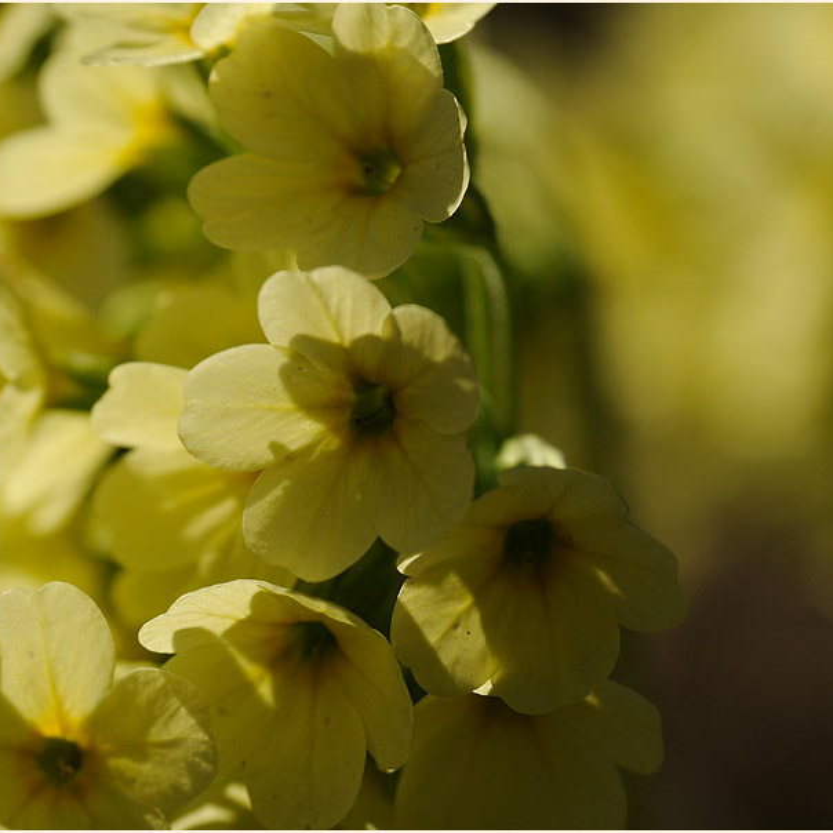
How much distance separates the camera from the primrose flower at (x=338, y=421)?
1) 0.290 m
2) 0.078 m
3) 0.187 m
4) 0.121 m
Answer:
4)
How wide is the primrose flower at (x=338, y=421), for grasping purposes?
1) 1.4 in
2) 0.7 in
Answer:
2)
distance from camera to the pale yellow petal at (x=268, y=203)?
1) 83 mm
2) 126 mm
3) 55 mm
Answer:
2)
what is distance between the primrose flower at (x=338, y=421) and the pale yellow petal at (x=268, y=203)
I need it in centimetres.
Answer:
1.6 cm
